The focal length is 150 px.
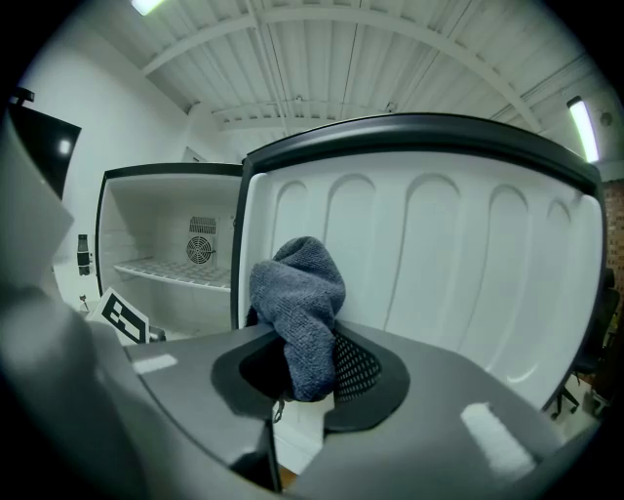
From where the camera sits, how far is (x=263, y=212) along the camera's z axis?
0.149 metres

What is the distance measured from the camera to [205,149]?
67.57 inches

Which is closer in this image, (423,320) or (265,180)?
(423,320)

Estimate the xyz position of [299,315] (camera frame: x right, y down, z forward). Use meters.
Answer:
(-0.009, 0.038, 0.078)

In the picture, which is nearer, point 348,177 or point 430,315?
point 430,315

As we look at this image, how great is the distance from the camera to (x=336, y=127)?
103 mm

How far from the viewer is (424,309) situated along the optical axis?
84 millimetres

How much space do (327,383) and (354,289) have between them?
0.221 ft

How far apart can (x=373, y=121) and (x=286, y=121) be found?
2517mm

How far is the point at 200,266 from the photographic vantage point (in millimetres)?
372

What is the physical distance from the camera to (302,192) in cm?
13.4

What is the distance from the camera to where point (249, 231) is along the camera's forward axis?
0.470 feet

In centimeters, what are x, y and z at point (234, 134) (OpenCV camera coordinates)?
(-151.1, -209.8, 214.0)

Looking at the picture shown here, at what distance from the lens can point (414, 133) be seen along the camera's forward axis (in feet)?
0.249

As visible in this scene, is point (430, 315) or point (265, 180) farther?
point (265, 180)

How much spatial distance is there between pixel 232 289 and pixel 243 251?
0.202ft

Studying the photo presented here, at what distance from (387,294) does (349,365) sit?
0.054 m
